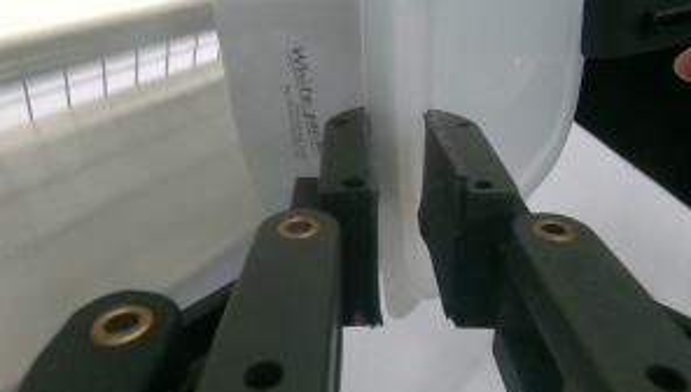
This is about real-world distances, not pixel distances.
(1) Straight-line distance, pixel (x=505, y=255) to pixel (x=475, y=271)? Answer in a sentence.
Solution: Going straight from pixel (x=505, y=255) to pixel (x=475, y=271) covers 0.8 centimetres.
(2) Find the container. Give the pixel, then the depth in centimeters. Not visible? Then just say 'null'.
Solution: (x=393, y=36), 11.4 centimetres
(3) I'd like to know the distance between pixel (x=143, y=218) and pixel (x=162, y=232). Answer in a sentence.
Solution: As the crow flies, pixel (x=143, y=218) to pixel (x=162, y=232) is 1.5 centimetres.
